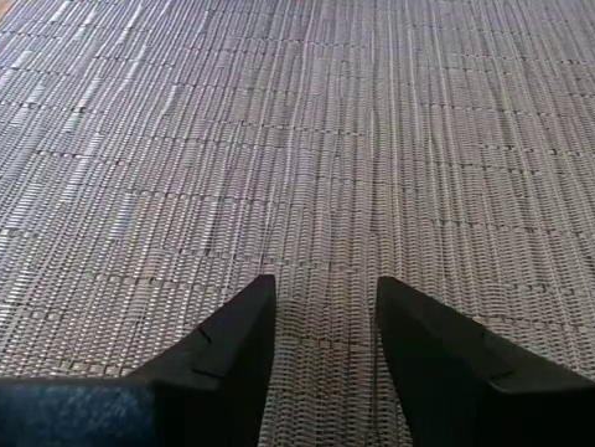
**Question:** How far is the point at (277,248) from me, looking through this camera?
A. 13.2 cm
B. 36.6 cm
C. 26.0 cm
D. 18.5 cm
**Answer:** A. 13.2 cm

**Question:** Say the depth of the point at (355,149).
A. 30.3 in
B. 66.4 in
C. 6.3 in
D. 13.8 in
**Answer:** C. 6.3 in

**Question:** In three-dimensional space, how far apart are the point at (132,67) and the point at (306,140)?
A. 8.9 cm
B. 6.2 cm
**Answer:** A. 8.9 cm

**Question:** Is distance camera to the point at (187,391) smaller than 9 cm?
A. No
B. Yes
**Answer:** B. Yes

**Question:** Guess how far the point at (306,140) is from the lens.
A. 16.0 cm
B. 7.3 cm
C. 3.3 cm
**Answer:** A. 16.0 cm

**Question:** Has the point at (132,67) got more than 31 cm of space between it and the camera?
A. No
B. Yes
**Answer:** A. No

